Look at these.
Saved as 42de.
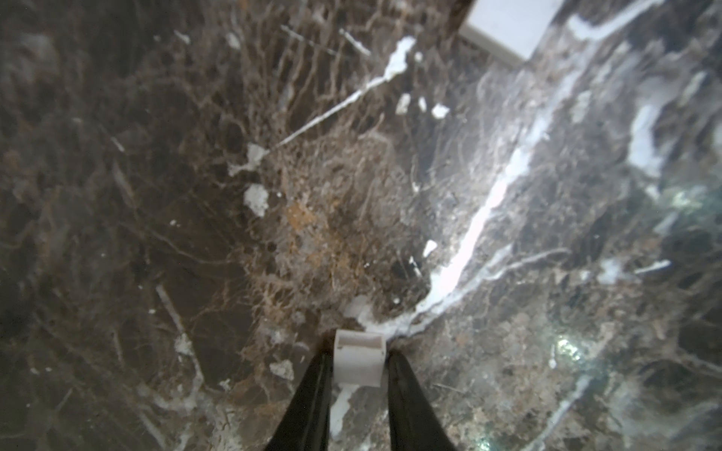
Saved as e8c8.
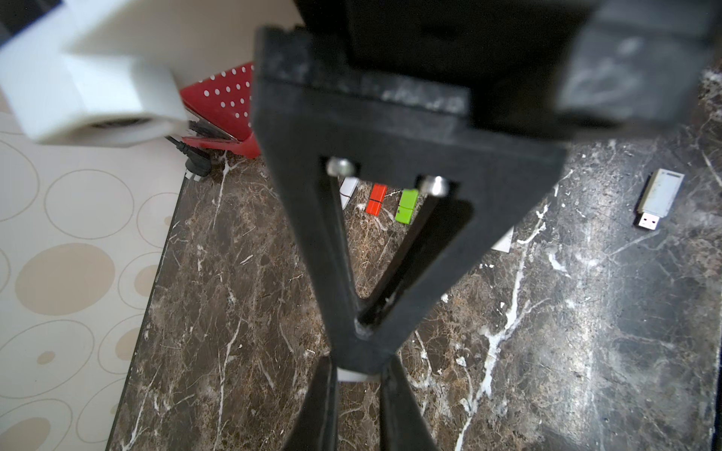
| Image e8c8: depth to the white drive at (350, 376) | 9.7cm. |
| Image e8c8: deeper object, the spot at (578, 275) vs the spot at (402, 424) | The spot at (578, 275). |
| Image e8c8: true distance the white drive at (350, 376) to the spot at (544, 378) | 25.3cm. |
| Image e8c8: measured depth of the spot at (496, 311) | 27.0cm. |
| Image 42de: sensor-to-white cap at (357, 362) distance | 9.3cm. |
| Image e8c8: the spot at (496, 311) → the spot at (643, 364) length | 12.0cm. |
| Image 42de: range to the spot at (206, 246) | 8.6cm. |
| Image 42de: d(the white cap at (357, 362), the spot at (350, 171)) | 6.5cm. |
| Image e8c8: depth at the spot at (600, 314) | 24.0cm. |
